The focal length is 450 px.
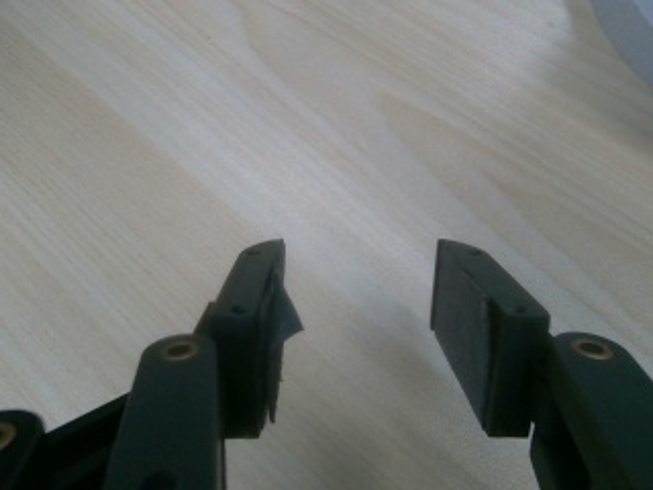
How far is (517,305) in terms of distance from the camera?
7.4 cm

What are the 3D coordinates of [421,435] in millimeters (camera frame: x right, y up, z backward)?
(26, -53, -124)

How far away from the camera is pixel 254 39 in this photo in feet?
0.563

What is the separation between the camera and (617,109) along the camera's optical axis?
15.4 cm

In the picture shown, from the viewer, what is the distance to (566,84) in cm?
15.8

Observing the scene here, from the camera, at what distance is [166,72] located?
169mm

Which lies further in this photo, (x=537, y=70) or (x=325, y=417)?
(x=537, y=70)

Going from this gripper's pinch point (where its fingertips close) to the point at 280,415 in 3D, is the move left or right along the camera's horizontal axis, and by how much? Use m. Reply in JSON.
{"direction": "left", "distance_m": 0.020}

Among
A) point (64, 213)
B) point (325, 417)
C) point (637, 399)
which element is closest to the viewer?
point (637, 399)

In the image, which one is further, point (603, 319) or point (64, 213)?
point (64, 213)

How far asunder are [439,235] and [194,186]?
3.31 inches

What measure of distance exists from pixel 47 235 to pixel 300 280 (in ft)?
0.291

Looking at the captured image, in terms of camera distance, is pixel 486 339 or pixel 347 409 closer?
pixel 486 339

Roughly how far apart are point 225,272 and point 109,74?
96mm

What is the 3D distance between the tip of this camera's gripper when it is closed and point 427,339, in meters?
0.037

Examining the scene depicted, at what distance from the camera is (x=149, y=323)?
13.8cm

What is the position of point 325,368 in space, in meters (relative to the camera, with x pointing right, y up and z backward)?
(0.000, -0.036, -0.131)

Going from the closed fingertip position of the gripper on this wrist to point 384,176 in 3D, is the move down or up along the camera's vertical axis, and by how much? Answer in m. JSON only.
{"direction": "up", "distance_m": 0.030}

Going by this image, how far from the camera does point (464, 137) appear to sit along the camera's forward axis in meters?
0.153

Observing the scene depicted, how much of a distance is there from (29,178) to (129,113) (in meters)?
0.042

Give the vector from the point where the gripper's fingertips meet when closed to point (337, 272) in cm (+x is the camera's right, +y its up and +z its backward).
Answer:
(-0.4, -0.2, -2.8)

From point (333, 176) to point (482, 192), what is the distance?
0.049 metres

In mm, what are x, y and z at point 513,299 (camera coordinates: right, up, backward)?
(32, -9, -76)

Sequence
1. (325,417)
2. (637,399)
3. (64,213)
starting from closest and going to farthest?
1. (637,399)
2. (325,417)
3. (64,213)

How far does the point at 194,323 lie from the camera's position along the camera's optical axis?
0.137 meters

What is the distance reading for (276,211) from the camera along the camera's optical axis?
0.148 meters

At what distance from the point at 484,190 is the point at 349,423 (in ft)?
0.278
